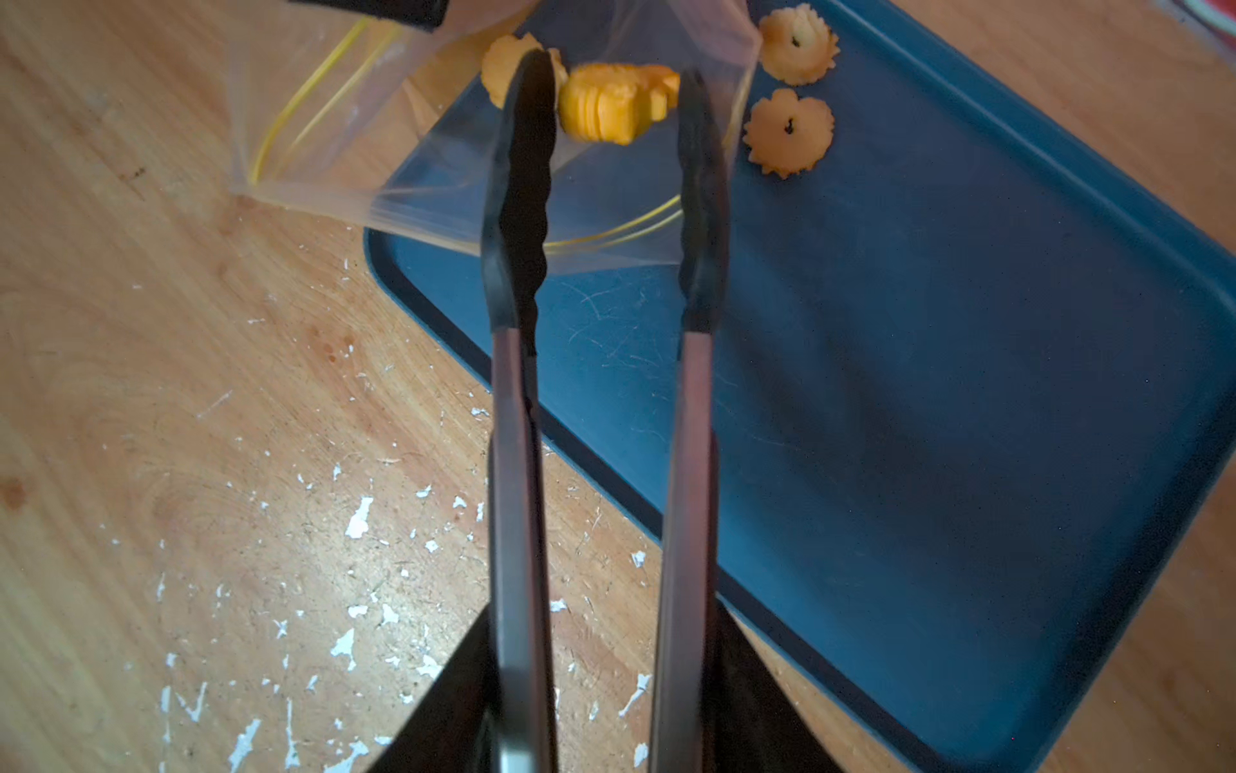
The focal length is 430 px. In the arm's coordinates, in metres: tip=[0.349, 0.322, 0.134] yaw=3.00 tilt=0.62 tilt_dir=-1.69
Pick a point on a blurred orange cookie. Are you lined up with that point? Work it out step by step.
Blurred orange cookie: at (611, 101)
Going straight down, the gripper lands at: (611, 530)
Offset right in the picture ~ 0.001 m
Offset up in the picture ~ 0.123 m
Picture right, in the arm's axes = (cos(yaw), sin(yaw)) = (cos(3.00), sin(3.00)) = (-0.990, 0.141)
Picture up, in the arm's axes = (-sin(yaw), cos(yaw)) = (-0.141, -0.990)
Move = offset right * picture right + offset up * picture up = 0.001 * (-0.990, 0.141) + 0.123 * (-0.141, -0.990) = (-0.018, -0.122) m
Target = tip + move = (0.349, 0.322) + (-0.018, -0.122) = (0.331, 0.200) m
Length of the move = sqrt((-0.018)**2 + (-0.122)**2) = 0.123 m
Lined up (within 0.02 m)? 0.123 >= 0.02, so no
